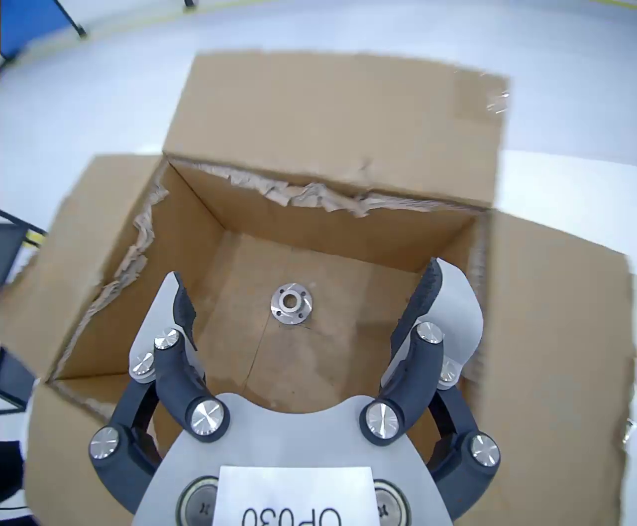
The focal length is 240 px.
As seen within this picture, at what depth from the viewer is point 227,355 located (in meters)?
0.317

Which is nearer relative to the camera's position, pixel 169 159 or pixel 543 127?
pixel 169 159

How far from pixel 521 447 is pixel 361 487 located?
15.0 centimetres

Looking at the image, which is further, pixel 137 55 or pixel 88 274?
pixel 137 55

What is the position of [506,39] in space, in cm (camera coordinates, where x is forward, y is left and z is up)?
(138.8, -135.6, 141.9)

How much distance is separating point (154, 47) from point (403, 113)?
2.787 meters

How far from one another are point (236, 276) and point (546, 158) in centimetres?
54.4

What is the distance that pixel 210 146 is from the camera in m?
0.232

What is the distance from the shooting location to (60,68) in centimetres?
216.1

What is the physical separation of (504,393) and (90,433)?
280mm

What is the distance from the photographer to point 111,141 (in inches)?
61.58

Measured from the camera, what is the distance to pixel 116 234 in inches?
8.62

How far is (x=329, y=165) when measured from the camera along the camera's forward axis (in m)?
0.206

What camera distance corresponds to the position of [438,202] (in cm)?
18.7

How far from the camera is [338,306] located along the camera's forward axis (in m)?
0.322

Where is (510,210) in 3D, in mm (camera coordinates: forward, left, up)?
(337, -311, 62)

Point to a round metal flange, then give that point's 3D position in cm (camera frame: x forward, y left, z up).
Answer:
(290,302), at (32.2, 2.0, -6.7)

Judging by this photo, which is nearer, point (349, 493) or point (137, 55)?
point (349, 493)

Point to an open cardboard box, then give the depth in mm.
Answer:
(348, 150), 204 mm
